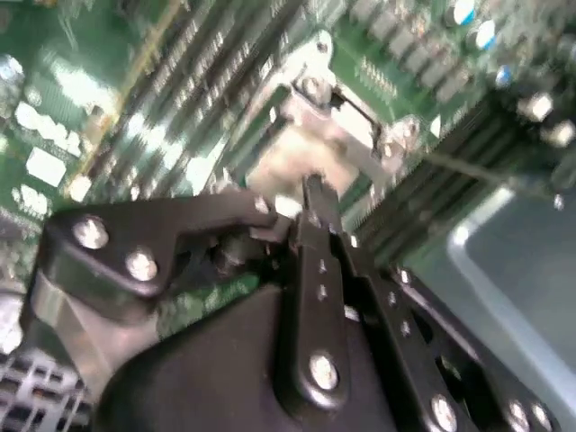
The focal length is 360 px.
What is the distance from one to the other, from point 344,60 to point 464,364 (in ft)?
0.39

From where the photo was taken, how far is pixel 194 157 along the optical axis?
0.16m

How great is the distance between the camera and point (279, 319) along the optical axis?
0.08 metres

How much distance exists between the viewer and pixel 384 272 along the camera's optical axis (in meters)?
0.12

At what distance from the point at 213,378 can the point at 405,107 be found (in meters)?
0.14

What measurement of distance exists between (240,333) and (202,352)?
0.01 metres

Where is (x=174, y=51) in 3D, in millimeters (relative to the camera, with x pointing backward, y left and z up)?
(-140, 44, 64)

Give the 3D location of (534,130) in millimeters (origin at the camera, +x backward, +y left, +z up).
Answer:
(-156, -110, 36)

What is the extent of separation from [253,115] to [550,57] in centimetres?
13.3

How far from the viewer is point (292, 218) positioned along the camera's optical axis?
12.8 cm

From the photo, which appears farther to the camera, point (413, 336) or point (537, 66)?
point (537, 66)

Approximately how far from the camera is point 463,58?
0.498 feet

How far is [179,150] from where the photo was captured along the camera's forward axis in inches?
6.28

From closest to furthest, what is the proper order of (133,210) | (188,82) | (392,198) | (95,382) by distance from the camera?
(95,382), (133,210), (188,82), (392,198)

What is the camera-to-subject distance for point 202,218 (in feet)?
0.31

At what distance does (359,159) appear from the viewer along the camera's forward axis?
0.541 ft

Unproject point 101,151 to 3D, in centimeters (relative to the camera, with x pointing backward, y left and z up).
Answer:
(-15.7, 8.2, 2.7)

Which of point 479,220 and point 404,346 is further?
point 479,220

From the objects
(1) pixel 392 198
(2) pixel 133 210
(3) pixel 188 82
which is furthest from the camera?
(1) pixel 392 198

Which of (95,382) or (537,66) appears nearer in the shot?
(95,382)

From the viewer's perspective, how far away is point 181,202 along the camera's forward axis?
0.10 metres

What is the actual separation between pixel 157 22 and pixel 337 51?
7.1 cm

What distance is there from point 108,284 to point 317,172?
4.49 inches
